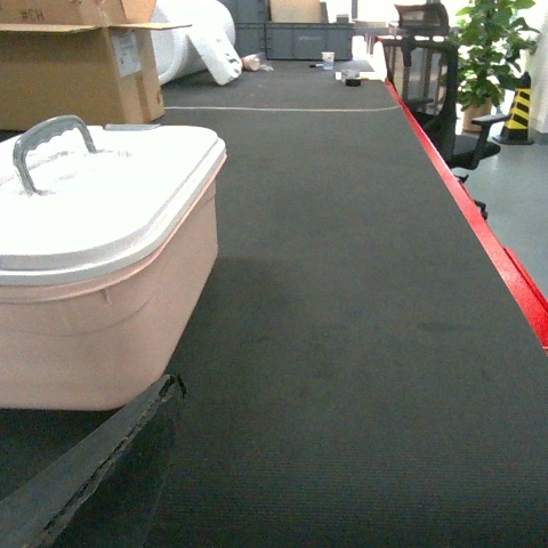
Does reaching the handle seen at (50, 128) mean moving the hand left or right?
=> left
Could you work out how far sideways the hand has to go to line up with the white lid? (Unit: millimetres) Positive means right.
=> -168
